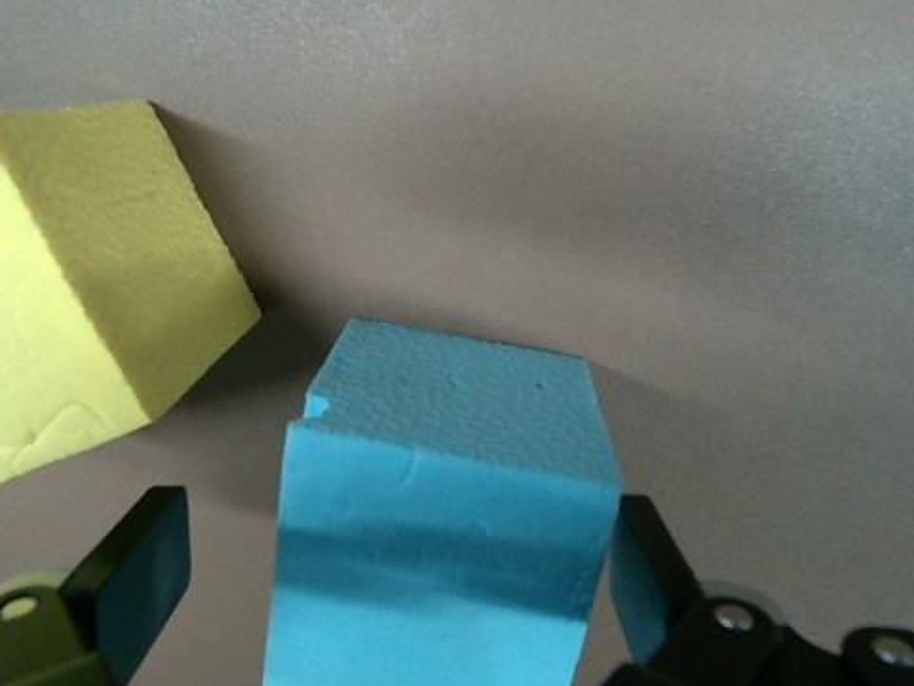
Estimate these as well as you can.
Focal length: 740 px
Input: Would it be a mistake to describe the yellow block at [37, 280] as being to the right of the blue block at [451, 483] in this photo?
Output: Yes
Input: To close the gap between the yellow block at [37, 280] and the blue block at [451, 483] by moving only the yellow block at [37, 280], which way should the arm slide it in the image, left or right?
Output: Right
